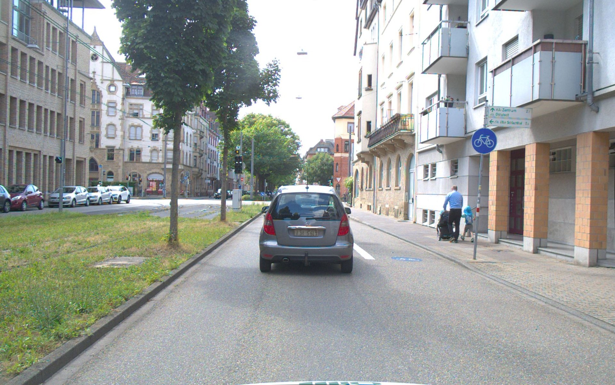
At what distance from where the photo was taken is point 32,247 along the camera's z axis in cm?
1209

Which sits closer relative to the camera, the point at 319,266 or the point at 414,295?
the point at 414,295

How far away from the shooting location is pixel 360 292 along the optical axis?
25.3 ft

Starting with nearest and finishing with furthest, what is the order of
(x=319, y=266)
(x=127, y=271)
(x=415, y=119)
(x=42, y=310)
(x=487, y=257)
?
1. (x=42, y=310)
2. (x=127, y=271)
3. (x=319, y=266)
4. (x=487, y=257)
5. (x=415, y=119)

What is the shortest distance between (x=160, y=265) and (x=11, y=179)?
32.9 metres

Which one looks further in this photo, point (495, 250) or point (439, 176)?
point (439, 176)

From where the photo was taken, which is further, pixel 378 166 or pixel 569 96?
pixel 378 166

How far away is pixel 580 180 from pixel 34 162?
39246mm

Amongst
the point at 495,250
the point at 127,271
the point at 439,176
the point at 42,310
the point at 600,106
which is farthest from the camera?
the point at 439,176

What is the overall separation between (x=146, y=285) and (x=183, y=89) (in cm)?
532

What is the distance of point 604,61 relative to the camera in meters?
10.9

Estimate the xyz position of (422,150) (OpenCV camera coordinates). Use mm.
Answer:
(5406, -1819, 25469)

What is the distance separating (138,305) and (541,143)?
37.1 ft

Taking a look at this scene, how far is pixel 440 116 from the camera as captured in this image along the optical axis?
62.9ft

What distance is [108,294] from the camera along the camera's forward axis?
6.32 m

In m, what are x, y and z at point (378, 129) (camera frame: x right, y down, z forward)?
(4.98, -4.32, 38.87)

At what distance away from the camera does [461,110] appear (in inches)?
757

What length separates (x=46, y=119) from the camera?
4164cm

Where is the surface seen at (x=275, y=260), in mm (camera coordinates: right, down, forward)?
(-641, 1174, 9014)

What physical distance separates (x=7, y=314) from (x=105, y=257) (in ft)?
16.0

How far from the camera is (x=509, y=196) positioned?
1637 centimetres

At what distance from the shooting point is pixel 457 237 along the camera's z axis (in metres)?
16.6

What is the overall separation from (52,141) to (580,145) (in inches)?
1618
